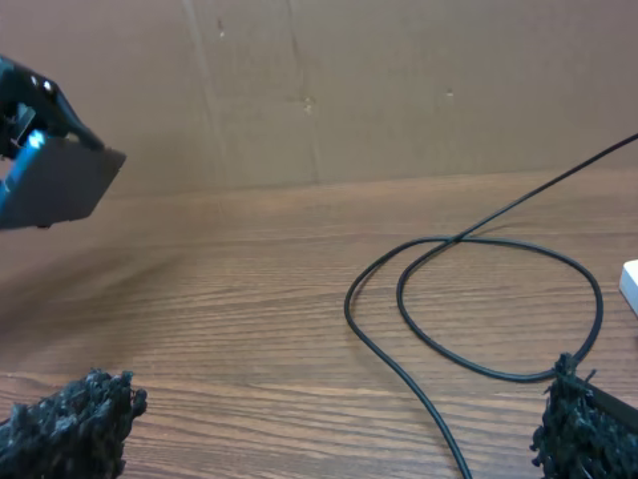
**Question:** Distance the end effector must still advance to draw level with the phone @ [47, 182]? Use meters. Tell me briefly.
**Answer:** Roughly 0.228 meters ahead of the tips.

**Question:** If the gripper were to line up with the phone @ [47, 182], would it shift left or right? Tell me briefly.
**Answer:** It's left for the phone @ [47, 182].

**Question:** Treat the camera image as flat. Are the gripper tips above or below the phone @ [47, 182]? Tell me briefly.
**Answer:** In the camera image, the gripper tips are below the phone @ [47, 182].

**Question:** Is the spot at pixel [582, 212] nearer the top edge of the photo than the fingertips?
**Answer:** Yes.

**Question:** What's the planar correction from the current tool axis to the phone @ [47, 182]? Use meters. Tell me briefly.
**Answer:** Go 0.217 meters left and 0.022 meters down.

